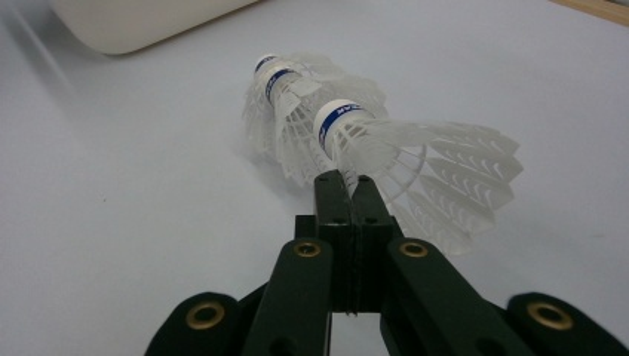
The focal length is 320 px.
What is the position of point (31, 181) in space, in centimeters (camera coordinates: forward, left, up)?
(18.7, 16.5, -0.2)

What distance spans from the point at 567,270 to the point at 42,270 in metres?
0.248

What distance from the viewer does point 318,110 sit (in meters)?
0.136

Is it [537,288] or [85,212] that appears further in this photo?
[85,212]

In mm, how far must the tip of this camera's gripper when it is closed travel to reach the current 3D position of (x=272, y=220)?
66

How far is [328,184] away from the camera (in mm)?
97

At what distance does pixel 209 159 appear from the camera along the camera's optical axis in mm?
194

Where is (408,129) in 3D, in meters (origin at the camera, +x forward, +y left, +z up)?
(0.112, -0.033, 0.017)

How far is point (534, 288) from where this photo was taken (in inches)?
5.66

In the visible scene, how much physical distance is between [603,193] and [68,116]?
0.334 m

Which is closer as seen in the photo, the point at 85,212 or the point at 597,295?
the point at 597,295

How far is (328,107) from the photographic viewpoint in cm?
12.7

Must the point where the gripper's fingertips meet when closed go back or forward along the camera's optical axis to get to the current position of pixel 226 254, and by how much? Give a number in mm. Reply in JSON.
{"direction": "forward", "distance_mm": 45}

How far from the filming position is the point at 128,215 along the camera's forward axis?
0.171 m

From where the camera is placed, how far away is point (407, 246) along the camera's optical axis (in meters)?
0.072

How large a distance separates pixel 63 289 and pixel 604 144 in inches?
12.02

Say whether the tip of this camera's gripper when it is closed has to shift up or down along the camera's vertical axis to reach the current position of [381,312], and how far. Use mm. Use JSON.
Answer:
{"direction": "down", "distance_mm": 26}

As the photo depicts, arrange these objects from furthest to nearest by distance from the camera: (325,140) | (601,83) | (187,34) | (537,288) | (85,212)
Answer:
(187,34), (601,83), (85,212), (537,288), (325,140)

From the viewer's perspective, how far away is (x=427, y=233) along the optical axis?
0.124m

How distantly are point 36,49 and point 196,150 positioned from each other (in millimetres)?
204

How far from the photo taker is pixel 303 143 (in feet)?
0.504

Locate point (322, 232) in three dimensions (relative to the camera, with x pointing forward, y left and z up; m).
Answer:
(0.078, -0.002, -0.013)

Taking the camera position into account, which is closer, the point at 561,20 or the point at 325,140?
the point at 325,140

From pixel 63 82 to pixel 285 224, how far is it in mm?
218

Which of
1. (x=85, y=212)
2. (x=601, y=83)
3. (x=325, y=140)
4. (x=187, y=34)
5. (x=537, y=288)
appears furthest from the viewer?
(x=187, y=34)

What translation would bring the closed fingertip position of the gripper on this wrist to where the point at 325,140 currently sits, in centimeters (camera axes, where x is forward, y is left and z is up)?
(1.1, 0.4, 2.1)

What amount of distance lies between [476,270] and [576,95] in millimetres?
164
